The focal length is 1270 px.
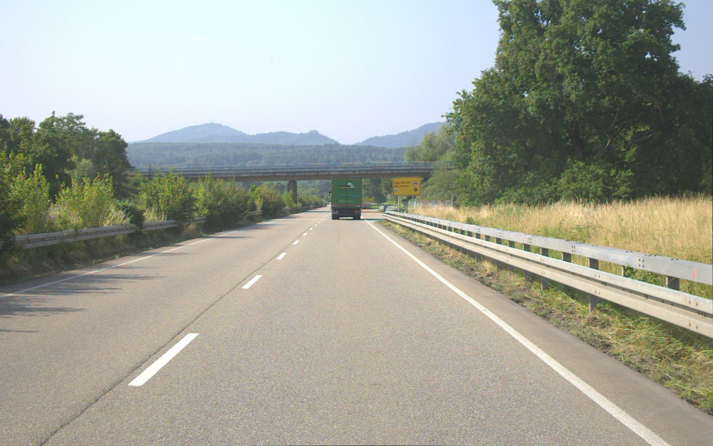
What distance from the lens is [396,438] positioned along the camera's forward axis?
8420 millimetres

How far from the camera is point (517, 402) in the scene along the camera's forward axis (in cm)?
989

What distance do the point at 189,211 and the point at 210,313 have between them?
3614 cm

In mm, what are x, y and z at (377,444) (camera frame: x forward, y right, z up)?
(8124, 147, -1433)

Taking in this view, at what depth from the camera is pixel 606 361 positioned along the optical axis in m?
12.5

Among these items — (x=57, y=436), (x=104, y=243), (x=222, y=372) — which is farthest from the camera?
(x=104, y=243)

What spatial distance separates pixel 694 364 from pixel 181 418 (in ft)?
18.4

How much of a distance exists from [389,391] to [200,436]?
2334 mm

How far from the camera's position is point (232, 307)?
1864 cm

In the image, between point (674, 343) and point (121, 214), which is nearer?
point (674, 343)

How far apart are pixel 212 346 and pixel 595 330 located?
5.36m

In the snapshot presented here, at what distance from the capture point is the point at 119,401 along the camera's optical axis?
9.93 meters

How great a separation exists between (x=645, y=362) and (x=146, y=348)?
520 centimetres

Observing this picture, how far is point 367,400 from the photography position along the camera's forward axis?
32.7ft

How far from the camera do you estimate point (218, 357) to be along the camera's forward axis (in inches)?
503

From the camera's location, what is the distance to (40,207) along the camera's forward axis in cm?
2897

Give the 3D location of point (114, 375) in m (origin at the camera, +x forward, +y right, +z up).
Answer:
(11.30, -2.13, -1.39)

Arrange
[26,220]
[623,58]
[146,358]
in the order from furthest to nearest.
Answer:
[623,58] → [26,220] → [146,358]

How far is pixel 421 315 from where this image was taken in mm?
17490

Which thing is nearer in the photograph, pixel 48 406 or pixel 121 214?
pixel 48 406

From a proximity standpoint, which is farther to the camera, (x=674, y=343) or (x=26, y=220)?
(x=26, y=220)

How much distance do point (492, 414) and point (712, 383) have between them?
3181mm

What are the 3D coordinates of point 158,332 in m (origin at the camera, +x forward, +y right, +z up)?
(15.06, -2.32, -1.34)
